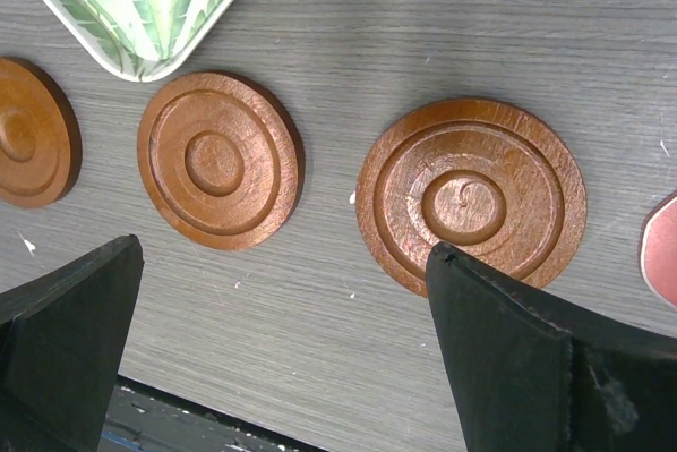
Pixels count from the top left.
Query: gripper has to go left to reach the dark brown coaster at (471, 184)? True or false?
Result: False.
Query: Along the approach vector, what's the offset from the TCP to the dark brown coaster at (471, 184)? I need it in inches.
Result: Approx. 3.0 inches.
